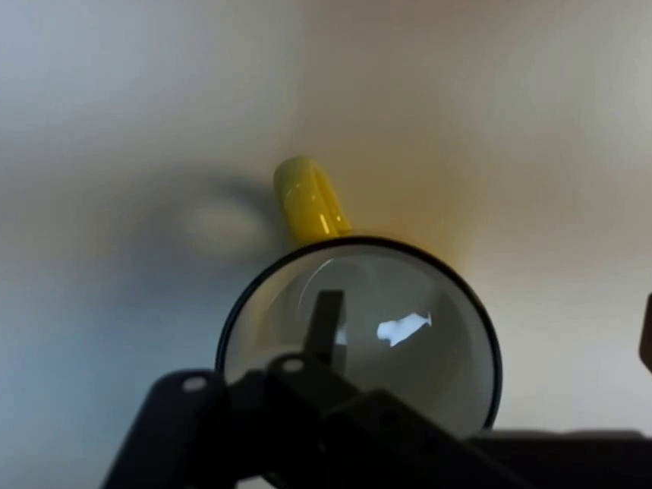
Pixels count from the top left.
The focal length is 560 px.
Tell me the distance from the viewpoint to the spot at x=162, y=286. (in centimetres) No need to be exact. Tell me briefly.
About 28 cm.
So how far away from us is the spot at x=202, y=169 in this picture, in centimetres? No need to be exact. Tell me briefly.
About 27 cm.
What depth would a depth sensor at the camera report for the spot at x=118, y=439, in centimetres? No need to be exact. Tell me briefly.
The depth is 30 cm.
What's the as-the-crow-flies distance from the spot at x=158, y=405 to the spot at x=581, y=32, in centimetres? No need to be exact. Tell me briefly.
23 cm
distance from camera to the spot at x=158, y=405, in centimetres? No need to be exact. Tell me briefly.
Looks like 11 cm.
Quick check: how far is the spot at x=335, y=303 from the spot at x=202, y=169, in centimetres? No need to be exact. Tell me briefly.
My estimate is 15 cm.
